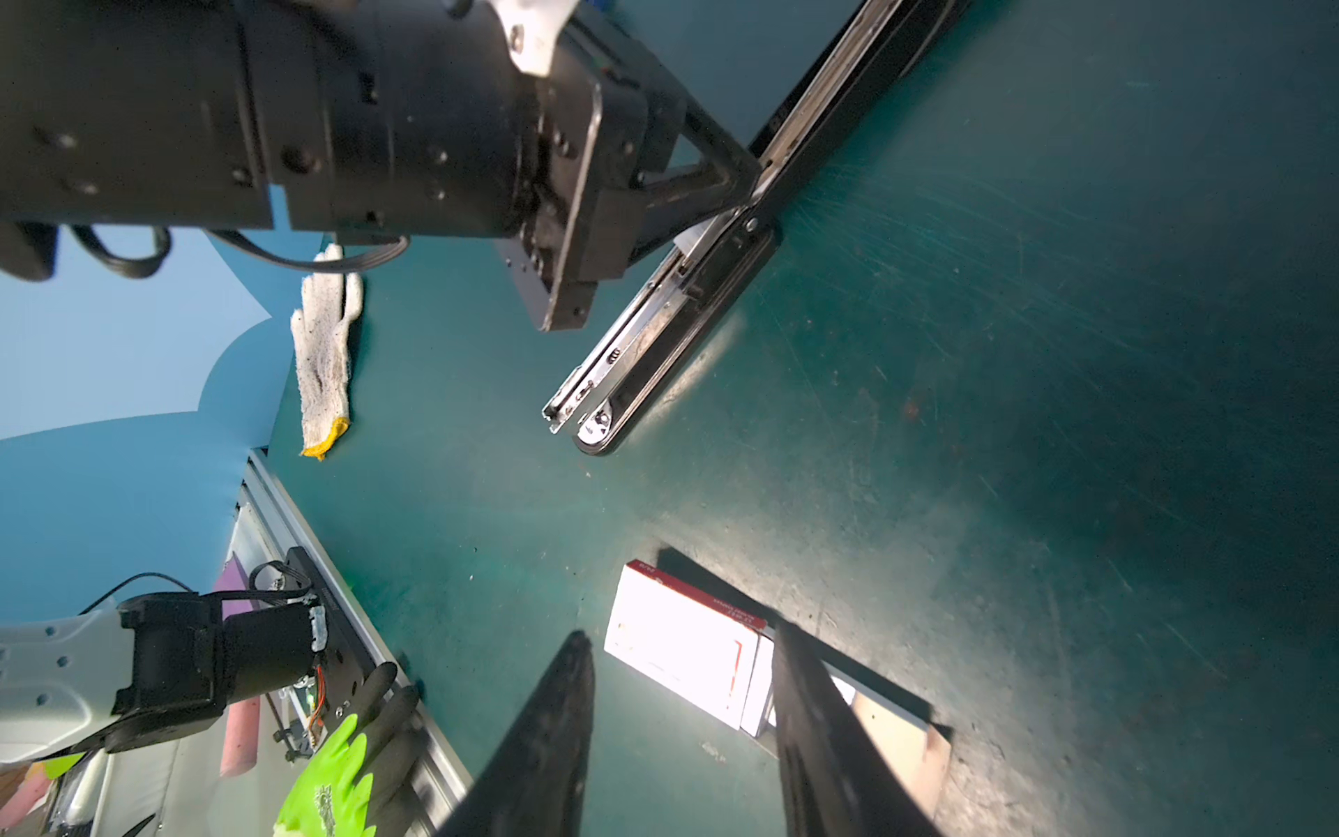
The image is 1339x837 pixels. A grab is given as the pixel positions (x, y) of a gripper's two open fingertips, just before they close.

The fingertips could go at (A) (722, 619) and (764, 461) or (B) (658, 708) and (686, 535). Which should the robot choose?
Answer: B

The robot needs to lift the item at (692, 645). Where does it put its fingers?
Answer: [[682, 708], [724, 572]]

